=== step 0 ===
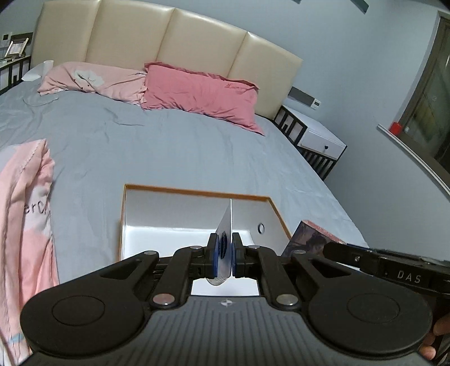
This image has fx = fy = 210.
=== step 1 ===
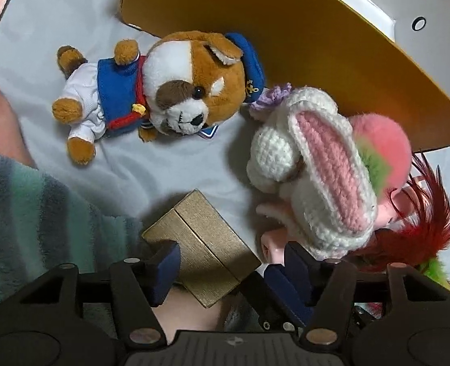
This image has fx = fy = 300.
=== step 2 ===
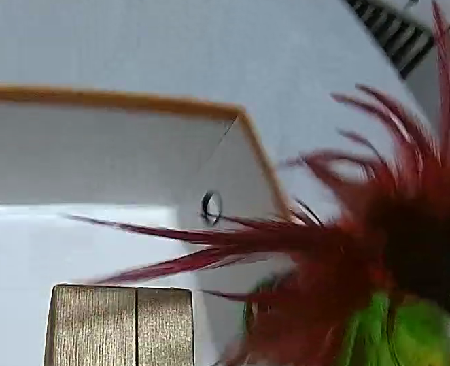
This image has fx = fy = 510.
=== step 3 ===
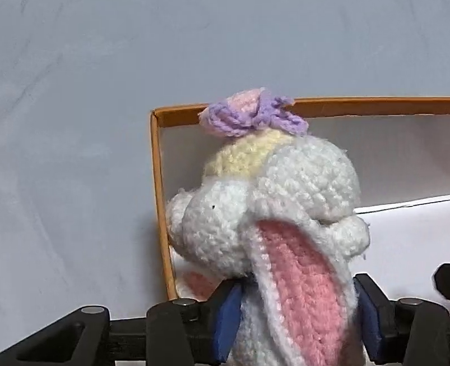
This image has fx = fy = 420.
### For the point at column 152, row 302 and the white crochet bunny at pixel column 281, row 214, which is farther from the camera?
the point at column 152, row 302

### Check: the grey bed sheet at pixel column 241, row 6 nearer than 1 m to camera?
yes

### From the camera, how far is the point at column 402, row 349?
approx. 0.094 m

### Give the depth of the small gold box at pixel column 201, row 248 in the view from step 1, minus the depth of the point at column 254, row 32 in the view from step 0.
-0.950 m

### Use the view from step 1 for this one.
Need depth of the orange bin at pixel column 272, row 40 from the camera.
approx. 0.179 m

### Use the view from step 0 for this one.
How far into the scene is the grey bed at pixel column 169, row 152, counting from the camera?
approx. 0.678 m

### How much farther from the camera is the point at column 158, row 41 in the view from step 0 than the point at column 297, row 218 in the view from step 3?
0.858 m

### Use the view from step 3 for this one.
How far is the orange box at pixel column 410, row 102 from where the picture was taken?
approx. 0.203 m

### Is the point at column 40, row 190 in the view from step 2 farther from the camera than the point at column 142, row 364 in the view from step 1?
yes

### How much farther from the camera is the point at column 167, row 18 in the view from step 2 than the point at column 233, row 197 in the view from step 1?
0.364 m

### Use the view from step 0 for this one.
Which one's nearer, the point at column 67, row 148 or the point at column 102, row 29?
the point at column 67, row 148

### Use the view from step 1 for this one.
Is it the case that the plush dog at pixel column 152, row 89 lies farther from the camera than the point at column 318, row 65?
no

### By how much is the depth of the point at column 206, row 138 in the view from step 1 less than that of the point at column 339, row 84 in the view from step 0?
1.251 m

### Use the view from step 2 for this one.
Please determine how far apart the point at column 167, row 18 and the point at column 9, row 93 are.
approx. 0.399 m

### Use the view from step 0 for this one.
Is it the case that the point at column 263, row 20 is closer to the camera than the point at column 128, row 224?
no

